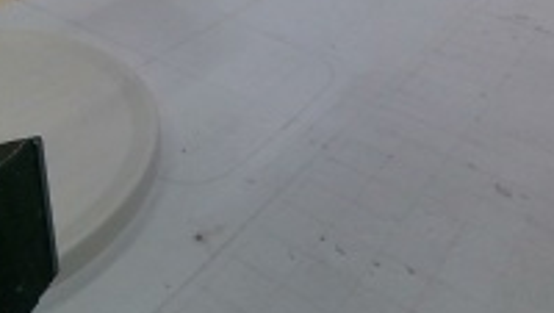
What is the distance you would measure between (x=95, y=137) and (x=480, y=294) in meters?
0.19

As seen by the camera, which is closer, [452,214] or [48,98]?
[452,214]

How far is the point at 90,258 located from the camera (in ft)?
0.80

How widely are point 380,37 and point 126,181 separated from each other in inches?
8.44

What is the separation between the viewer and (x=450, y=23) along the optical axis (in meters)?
0.42

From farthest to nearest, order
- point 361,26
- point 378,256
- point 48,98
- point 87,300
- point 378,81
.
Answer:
1. point 361,26
2. point 378,81
3. point 48,98
4. point 378,256
5. point 87,300

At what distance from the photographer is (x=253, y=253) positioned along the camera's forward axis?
25.3 cm

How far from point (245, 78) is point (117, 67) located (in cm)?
7.3

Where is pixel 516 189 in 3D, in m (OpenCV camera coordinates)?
(0.117, 0.016, 0.293)

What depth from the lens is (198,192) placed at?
279 mm

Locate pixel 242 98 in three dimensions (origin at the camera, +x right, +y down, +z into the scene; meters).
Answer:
(-0.020, -0.033, 0.340)

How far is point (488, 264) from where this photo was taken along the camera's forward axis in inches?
10.08

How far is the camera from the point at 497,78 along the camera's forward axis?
371 millimetres

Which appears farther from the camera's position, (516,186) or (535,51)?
(535,51)

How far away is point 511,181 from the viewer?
29.7cm

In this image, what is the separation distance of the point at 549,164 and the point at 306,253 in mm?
144

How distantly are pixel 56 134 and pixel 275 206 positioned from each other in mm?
112

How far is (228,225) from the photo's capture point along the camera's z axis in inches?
10.40

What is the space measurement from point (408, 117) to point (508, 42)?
12.6cm

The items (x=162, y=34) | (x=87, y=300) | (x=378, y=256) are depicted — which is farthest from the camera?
(x=162, y=34)

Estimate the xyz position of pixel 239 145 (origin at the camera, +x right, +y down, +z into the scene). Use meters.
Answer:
(-0.019, -0.006, 0.306)

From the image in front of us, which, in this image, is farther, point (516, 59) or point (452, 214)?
point (516, 59)

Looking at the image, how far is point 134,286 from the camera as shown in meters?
0.24
